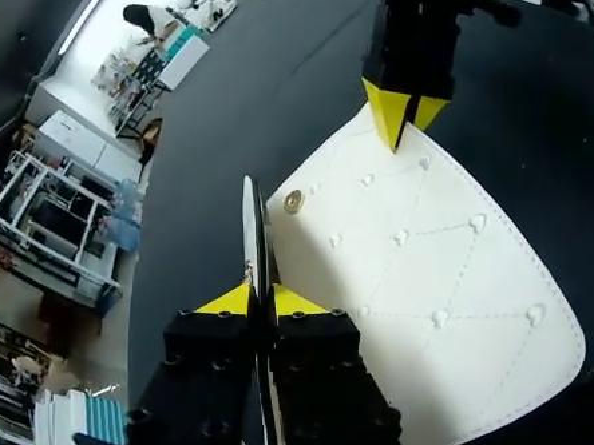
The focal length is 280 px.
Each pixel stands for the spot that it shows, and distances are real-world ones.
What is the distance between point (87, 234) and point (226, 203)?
3.71m

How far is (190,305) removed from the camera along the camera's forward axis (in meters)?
0.32

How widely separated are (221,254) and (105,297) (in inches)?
138.75

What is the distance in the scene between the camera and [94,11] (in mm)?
3089

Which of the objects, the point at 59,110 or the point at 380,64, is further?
the point at 59,110

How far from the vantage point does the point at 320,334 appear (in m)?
0.08

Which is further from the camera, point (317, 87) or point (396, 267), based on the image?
point (317, 87)

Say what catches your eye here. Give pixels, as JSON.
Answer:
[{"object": "brass snap", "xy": [294, 202]}]

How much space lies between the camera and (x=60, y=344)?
2899 mm

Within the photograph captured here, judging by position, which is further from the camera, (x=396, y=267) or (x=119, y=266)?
(x=119, y=266)

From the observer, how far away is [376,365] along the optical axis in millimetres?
110

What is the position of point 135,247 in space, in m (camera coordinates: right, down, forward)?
(-1.876, 0.347, 2.950)

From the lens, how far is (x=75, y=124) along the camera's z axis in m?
3.72

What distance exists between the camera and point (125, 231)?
2885mm

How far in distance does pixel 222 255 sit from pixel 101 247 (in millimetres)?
3901

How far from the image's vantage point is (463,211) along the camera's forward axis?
0.368 ft

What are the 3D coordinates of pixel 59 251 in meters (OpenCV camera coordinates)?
(-2.821, 0.468, 2.530)

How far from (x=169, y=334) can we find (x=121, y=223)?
3443mm
